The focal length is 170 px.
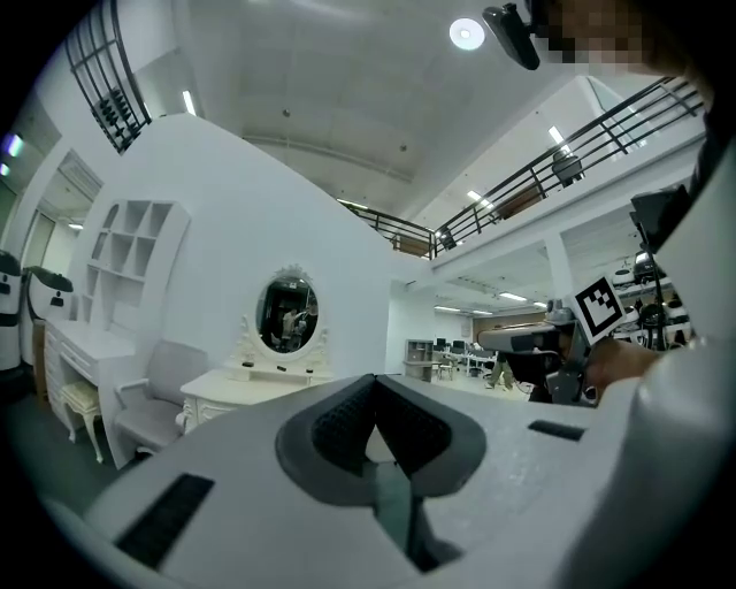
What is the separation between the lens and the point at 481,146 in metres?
3.04

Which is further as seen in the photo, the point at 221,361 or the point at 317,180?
the point at 317,180

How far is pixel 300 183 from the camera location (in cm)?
147.4

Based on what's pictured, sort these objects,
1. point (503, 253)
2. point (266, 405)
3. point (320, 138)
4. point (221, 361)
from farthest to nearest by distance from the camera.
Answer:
point (320, 138), point (503, 253), point (221, 361), point (266, 405)

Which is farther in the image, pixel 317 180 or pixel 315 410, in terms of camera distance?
pixel 317 180

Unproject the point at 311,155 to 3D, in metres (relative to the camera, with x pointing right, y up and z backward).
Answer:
(-1.797, 4.078, -4.308)

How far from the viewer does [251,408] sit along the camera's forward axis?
0.06 meters

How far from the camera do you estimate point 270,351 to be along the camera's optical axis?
108.9 centimetres

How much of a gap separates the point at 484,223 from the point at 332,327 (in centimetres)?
340.1

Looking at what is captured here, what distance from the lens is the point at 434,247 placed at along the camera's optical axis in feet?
13.21

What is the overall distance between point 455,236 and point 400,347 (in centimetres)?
310.4

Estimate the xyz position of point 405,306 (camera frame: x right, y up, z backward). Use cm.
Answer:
(96.2, -43.9, -473.7)

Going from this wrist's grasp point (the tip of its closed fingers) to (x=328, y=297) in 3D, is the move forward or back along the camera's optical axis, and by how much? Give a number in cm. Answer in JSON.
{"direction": "forward", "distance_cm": 123.7}

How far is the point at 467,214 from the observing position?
328.8 centimetres

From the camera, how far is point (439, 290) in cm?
479.1

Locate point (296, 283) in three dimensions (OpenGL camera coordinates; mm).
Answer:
(-580, 56, -1287)

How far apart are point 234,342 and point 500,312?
299.15 inches

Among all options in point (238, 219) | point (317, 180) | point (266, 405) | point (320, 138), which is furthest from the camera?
point (317, 180)

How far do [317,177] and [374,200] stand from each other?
222.6 cm

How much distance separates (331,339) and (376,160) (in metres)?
5.30

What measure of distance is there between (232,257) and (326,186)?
5710 millimetres

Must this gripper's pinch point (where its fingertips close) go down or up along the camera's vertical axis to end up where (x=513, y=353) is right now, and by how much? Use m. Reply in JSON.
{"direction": "down", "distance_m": 0.030}

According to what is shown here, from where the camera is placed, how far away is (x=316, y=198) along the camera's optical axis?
1.50 m

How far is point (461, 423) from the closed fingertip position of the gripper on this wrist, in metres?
0.06

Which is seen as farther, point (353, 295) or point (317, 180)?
point (317, 180)

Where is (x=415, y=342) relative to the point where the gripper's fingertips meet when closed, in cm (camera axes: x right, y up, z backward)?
(124.0, -137.6, -450.7)

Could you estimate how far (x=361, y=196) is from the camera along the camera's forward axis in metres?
6.02
